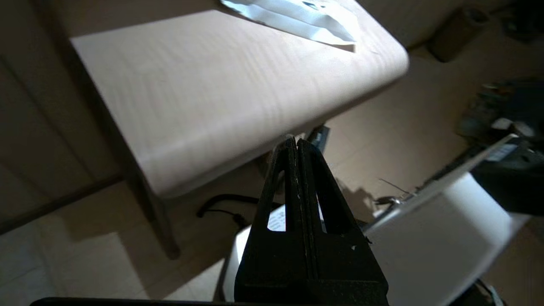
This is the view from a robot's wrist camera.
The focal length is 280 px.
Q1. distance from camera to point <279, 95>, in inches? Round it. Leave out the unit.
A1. 14

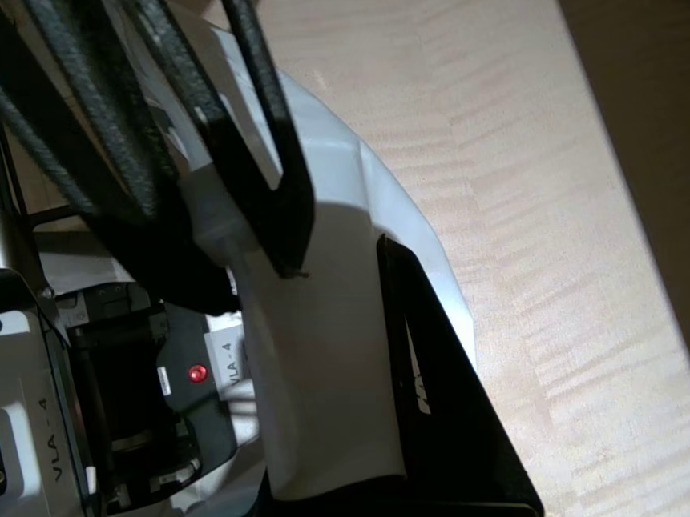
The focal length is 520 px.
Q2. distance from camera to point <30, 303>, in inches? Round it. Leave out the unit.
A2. 16

